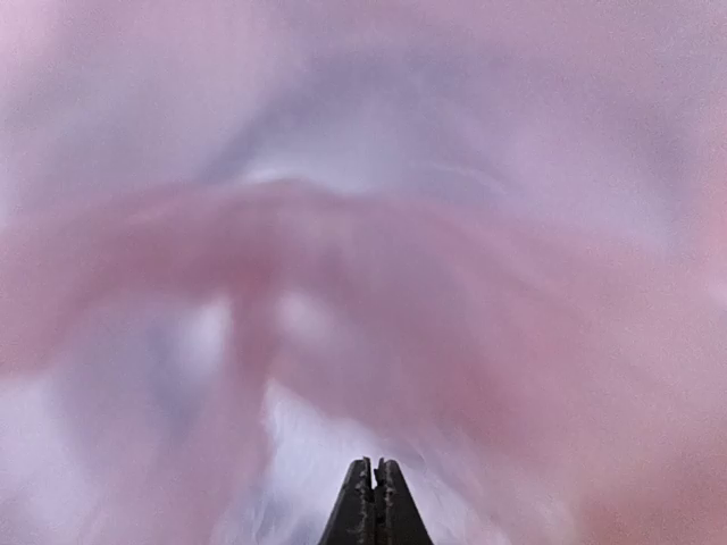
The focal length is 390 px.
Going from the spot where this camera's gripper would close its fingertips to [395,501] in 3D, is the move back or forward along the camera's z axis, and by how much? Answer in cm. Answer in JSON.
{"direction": "back", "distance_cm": 2.2}

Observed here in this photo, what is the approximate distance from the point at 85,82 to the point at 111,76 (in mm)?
15

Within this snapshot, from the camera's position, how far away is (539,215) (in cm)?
9.8

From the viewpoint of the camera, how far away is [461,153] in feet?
0.32

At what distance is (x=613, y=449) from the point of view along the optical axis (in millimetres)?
111

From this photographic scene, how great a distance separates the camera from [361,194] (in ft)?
0.35

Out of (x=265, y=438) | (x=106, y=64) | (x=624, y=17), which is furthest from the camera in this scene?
(x=265, y=438)

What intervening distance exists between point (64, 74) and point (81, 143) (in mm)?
33

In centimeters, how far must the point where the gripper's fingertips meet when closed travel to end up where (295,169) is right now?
8.7

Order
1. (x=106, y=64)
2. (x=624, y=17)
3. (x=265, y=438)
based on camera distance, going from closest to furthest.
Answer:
(x=624, y=17) < (x=106, y=64) < (x=265, y=438)

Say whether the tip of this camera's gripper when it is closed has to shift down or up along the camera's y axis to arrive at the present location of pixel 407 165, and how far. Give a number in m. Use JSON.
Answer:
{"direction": "up", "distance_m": 0.083}

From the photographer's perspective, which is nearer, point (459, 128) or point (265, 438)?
point (459, 128)

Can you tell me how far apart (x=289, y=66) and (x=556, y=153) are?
77mm

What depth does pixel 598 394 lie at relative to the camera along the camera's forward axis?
0.11 metres

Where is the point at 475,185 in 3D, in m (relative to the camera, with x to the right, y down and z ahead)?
(0.028, -0.023, 0.099)

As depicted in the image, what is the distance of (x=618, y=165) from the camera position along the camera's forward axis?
90 millimetres

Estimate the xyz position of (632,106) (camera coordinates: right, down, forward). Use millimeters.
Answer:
(75, -47, 85)

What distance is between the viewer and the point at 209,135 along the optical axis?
0.10 metres

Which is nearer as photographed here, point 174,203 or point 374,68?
point 374,68

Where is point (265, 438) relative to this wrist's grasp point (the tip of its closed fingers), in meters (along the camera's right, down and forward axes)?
(-0.045, 0.016, 0.056)

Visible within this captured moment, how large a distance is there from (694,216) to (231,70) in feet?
0.48

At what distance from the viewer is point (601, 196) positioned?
0.305 ft

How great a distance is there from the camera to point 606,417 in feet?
0.36

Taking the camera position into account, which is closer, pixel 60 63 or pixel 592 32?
pixel 592 32

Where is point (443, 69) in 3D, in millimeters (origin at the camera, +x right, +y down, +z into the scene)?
(20, -53, 91)

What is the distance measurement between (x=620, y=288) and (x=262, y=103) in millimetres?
118
